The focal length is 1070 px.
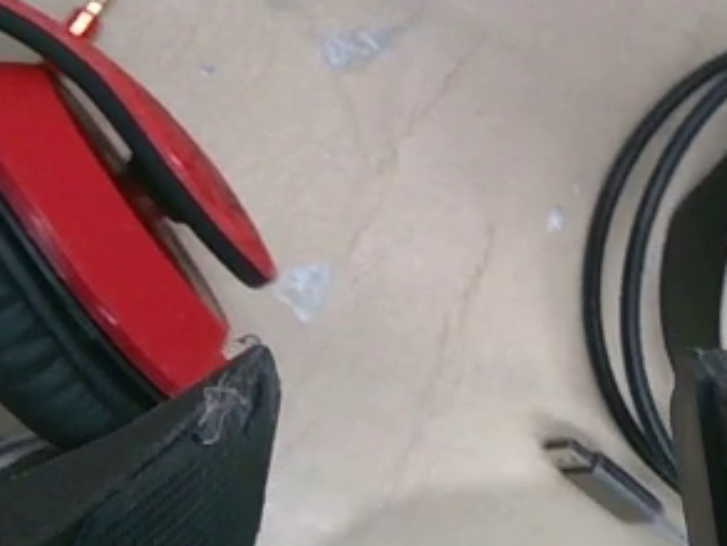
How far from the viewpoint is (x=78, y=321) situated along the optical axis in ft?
0.680

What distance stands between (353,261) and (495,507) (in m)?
0.094

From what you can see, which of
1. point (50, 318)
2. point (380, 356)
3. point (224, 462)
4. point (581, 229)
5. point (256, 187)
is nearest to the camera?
point (224, 462)

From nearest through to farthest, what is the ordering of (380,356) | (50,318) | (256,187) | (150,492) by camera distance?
(150,492) → (50,318) → (256,187) → (380,356)

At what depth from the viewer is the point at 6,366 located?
0.207 m

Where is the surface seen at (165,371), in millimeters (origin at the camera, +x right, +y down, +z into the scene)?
(-37, 19, 218)

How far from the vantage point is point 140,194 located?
0.222 metres

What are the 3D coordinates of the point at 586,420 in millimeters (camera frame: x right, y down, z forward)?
(75, 49, 354)

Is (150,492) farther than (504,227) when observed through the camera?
No

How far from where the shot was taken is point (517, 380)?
34.2 cm

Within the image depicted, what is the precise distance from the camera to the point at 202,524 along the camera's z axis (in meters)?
0.123

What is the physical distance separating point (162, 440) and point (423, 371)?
21.9 centimetres

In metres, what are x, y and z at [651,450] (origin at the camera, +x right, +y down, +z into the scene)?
(0.099, 0.061, 0.361)

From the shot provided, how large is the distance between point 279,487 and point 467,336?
7.1cm

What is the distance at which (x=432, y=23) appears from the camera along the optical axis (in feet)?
1.039

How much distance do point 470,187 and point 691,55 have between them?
0.097 meters

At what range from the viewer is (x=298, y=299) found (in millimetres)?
312

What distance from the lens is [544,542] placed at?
35.3 centimetres

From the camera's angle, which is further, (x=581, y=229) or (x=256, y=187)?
(x=581, y=229)

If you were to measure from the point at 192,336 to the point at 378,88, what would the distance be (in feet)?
0.388

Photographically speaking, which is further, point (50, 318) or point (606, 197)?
point (606, 197)

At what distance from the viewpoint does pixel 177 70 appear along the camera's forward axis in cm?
29.3

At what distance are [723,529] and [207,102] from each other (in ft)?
0.661
